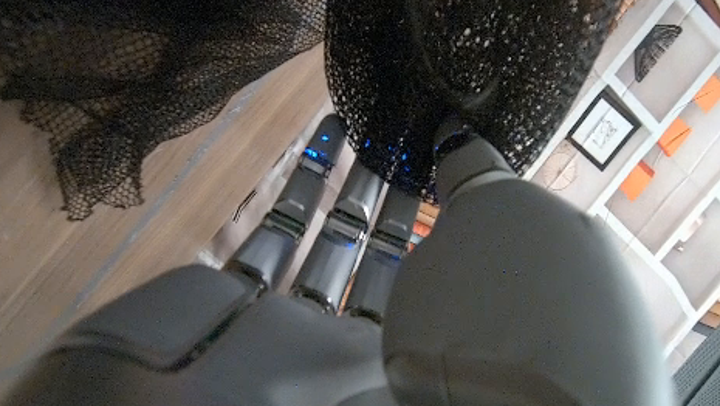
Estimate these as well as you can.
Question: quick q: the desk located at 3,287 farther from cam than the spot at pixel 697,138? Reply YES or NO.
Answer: NO.

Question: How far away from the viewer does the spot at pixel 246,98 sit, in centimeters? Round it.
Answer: The spot at pixel 246,98 sits about 36 cm away.

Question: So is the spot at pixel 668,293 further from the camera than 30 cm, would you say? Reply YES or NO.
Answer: YES.

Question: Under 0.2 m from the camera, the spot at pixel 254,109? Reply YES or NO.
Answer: NO.

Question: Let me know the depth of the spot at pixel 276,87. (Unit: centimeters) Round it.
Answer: 40 cm or so.

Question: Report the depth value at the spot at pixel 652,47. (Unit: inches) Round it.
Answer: It's 24 in away.

